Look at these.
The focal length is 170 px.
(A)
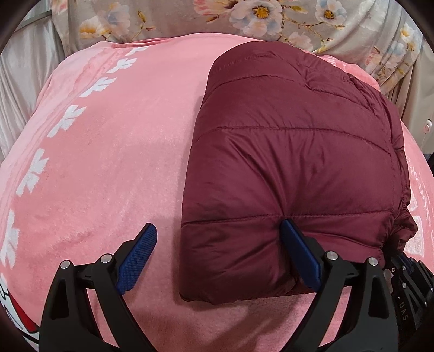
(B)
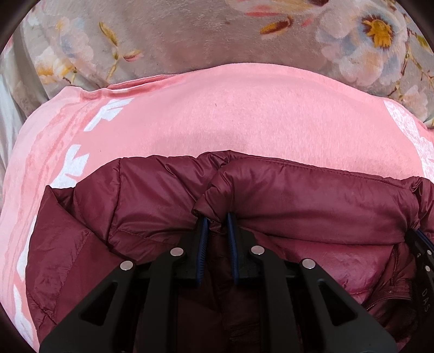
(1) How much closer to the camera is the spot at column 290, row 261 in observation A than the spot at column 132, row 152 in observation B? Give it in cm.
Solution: 7.8cm
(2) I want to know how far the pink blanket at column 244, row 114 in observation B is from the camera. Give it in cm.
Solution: 16.0cm
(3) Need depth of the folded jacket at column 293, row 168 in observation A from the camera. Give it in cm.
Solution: 10.3cm
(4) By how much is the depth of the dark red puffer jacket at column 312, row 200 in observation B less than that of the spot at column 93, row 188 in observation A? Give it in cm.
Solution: 6.3cm
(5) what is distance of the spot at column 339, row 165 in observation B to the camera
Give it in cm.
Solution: 11.6cm
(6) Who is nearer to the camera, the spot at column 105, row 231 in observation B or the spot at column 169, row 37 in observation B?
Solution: the spot at column 105, row 231 in observation B
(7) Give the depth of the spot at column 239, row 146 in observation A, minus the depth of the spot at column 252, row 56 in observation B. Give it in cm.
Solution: -11.0cm
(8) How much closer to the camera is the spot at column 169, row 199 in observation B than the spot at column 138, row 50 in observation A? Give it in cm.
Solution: 34.2cm
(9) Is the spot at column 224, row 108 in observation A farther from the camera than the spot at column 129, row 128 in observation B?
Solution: no
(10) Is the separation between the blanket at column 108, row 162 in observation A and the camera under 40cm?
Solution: yes
